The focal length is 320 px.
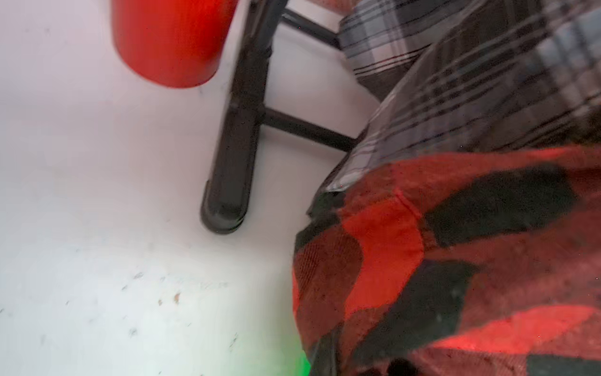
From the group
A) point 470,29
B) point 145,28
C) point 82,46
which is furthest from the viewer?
point 82,46

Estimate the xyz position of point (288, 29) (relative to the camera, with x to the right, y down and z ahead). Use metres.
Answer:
(-0.015, -0.210, 0.447)

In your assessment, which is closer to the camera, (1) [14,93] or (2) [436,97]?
(2) [436,97]

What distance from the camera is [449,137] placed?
18.7cm

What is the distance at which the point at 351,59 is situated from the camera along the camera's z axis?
405mm

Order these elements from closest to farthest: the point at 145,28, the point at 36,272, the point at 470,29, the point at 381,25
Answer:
the point at 470,29 < the point at 36,272 < the point at 145,28 < the point at 381,25

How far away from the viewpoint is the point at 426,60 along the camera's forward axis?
22.7cm

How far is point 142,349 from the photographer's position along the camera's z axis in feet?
0.845

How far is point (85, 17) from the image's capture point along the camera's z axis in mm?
334

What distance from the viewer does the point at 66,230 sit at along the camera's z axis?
0.265 meters

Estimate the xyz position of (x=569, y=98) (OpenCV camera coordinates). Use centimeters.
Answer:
(13.7, -4.3, 14.9)

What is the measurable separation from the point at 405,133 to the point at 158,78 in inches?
9.85

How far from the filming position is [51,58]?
1.007 ft

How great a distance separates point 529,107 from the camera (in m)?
0.157

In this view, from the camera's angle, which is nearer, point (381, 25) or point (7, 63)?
point (7, 63)

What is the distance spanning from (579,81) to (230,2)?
25.8 centimetres

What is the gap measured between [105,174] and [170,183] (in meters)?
0.050

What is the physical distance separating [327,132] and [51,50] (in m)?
0.271

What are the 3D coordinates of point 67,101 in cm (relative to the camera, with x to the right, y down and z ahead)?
(-20.3, -7.3, 29.9)

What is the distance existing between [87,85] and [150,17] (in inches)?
3.60

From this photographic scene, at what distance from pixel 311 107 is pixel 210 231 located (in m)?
0.197

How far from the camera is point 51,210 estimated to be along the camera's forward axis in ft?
0.873

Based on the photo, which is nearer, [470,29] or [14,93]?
[470,29]
